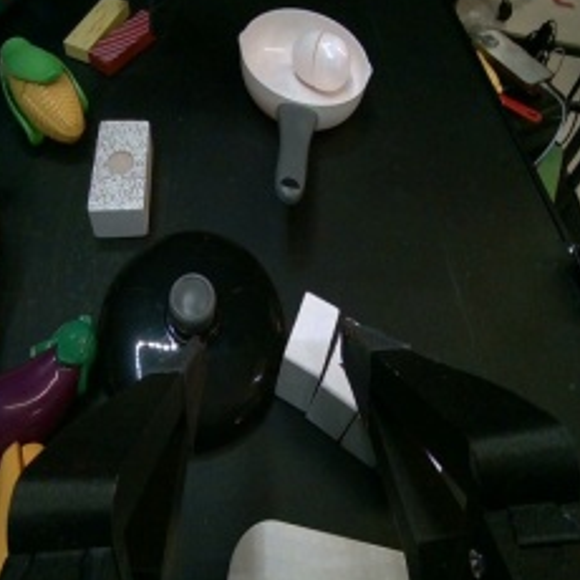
Camera distance of the black lid located at [190, 326]? In m, please.
0.214

Of the eggplant located at [31, 389] and the white block located at [119, 175], which one is farther from the camera?
white block

Estimate the distance that separates the white block located at [119, 175] and the white pan located at [271, 59]. In m, please.
0.185

Give your best guess for how wide the white block located at [119, 175] is. In m, please.
0.039

Looking at this photo, what's the depth of the white pan located at [271, 59]? In m, please.
0.379

